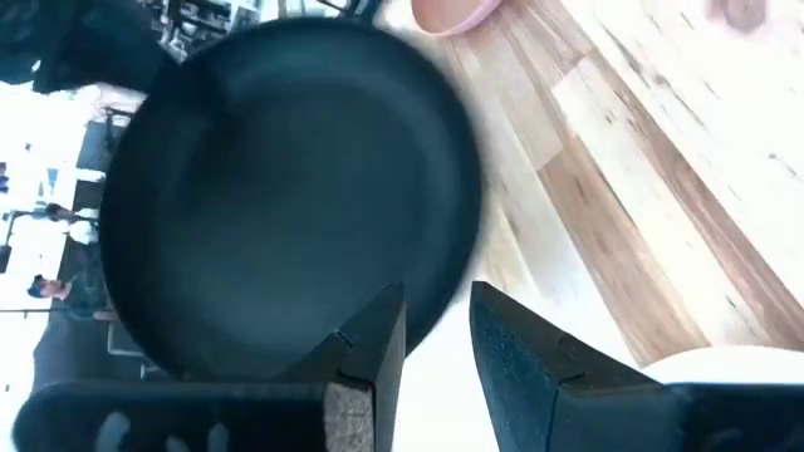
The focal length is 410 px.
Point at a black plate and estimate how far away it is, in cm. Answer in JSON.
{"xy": [292, 199], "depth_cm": 22.1}
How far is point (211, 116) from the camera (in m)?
0.226
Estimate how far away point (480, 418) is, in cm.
35.1
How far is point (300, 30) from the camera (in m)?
0.210
